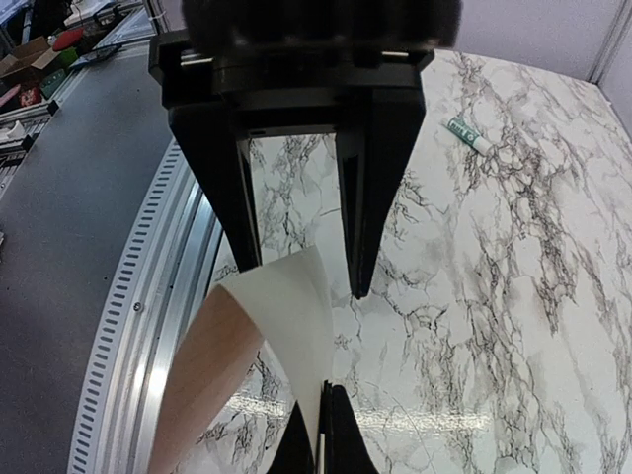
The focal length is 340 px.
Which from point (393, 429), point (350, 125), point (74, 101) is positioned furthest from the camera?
point (74, 101)

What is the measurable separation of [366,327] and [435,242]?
4.93 inches

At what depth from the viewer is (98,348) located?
324 mm

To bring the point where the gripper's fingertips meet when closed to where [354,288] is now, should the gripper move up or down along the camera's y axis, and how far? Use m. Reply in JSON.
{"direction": "up", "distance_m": 0.029}

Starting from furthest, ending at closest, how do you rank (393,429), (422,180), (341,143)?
1. (422,180)
2. (393,429)
3. (341,143)

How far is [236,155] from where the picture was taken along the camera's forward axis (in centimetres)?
10.9

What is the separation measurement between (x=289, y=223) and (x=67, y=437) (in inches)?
14.43

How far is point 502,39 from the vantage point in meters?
0.562

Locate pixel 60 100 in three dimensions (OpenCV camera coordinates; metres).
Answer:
(-0.575, -0.313, 0.607)

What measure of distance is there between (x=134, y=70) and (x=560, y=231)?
0.825m

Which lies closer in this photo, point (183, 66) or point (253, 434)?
point (183, 66)

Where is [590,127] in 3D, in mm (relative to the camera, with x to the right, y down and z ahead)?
(517, -196, 454)

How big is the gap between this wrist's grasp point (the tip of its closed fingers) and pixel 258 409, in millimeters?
229

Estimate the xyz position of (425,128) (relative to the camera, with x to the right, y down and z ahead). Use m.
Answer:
(0.169, -0.152, 0.455)

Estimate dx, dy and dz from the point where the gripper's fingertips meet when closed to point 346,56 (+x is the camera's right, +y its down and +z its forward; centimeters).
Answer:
(1.2, -11.1, 0.8)

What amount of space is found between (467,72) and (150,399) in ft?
2.264

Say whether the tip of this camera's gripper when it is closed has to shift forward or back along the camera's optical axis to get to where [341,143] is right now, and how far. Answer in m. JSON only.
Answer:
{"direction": "forward", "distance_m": 0.064}

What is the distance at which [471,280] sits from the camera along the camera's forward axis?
0.337m

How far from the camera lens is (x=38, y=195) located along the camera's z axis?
1.502ft

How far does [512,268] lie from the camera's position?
1.115ft

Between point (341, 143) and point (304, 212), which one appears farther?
point (304, 212)

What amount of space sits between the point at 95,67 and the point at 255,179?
2.022ft

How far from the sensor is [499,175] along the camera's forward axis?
1.334ft

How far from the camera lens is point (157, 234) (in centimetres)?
39.5

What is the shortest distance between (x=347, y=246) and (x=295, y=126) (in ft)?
0.194

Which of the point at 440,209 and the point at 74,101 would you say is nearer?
the point at 440,209

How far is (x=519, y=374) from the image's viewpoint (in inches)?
11.04
